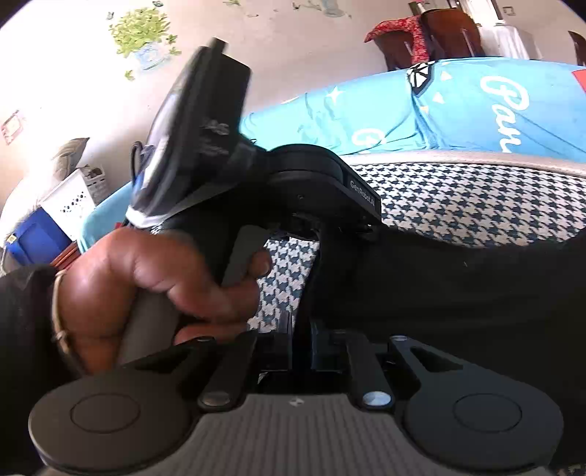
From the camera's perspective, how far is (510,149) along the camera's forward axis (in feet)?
1.06

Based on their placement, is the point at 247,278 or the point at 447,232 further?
the point at 447,232

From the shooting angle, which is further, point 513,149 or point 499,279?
point 513,149

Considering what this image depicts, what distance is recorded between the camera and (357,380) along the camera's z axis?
6.2 centimetres

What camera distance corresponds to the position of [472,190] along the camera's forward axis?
1.014ft

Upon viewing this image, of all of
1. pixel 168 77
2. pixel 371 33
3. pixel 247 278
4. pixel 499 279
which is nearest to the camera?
pixel 247 278

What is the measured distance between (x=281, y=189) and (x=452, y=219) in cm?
25.4

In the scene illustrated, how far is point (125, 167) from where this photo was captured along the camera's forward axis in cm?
114.9

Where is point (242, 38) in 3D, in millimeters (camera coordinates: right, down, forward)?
(-300, -1223, 1169)

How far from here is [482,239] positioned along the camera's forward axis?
24.6cm

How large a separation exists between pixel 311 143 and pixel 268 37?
3.870 feet

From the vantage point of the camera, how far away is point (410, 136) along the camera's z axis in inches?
17.80

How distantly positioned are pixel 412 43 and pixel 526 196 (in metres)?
1.52

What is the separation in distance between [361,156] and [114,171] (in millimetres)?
1235

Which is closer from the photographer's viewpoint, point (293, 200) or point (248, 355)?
point (248, 355)

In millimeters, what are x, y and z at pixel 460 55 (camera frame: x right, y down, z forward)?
(884, -1063, 963)

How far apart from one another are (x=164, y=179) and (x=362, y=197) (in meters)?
0.10

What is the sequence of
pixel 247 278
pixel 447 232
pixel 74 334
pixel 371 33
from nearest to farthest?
pixel 74 334 → pixel 247 278 → pixel 447 232 → pixel 371 33

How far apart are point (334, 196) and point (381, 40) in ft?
6.18

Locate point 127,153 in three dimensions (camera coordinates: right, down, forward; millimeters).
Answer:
(-856, -515, 1130)

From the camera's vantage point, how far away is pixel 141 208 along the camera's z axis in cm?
12.6

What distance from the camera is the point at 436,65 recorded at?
36.2cm

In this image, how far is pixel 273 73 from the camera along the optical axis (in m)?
1.32
